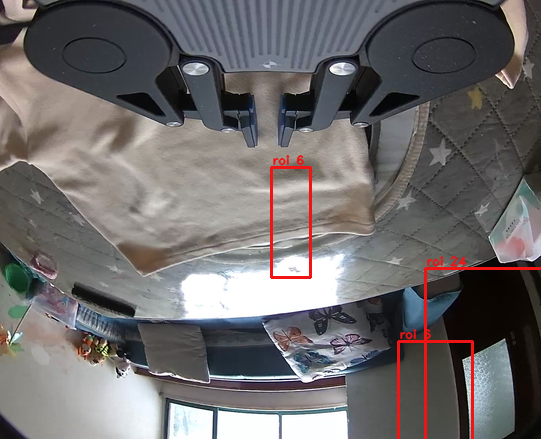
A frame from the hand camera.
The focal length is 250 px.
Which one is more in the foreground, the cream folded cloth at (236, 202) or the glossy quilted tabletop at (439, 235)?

The cream folded cloth

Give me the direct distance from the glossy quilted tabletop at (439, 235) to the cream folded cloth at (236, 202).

25.3 centimetres

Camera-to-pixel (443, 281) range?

83.5 centimetres

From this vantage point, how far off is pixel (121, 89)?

6.3 centimetres

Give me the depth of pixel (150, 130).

16.8 centimetres

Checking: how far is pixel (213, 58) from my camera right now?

5.8 centimetres

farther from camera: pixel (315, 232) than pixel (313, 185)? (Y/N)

Y

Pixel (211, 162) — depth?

19.1 centimetres

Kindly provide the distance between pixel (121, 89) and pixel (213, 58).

3.2 centimetres

